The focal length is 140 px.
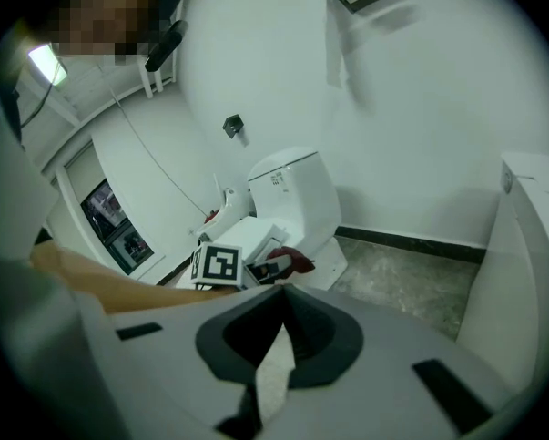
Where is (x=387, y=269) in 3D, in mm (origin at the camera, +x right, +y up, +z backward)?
(545, -245, -530)

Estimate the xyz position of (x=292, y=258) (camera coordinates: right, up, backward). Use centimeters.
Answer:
(4.1, -8.8, -30.6)

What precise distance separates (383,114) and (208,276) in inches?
26.20

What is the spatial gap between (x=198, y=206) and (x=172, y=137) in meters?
1.122

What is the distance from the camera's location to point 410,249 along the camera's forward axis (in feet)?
1.672

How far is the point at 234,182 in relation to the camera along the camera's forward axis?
6.276ft

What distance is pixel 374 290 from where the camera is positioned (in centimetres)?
49.3

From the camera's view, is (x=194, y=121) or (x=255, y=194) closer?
(x=255, y=194)

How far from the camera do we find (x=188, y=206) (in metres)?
1.846

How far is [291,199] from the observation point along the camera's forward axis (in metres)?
0.445

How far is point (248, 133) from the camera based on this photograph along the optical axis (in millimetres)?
982

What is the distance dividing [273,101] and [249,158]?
643mm

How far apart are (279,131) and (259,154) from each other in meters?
0.343

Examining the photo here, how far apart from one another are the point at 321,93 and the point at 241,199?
113.3 centimetres

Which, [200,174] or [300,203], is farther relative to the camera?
[200,174]

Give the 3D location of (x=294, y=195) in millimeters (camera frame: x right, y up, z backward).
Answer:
(62, 77, -422)

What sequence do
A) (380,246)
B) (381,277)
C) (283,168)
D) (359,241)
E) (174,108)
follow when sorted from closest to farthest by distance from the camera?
(283,168) < (381,277) < (380,246) < (359,241) < (174,108)

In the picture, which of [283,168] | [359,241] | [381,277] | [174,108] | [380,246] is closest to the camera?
[283,168]

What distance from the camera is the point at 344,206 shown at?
2.391 ft

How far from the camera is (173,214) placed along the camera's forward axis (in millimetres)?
1757

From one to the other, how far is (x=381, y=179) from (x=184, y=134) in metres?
2.429

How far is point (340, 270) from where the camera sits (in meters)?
0.662
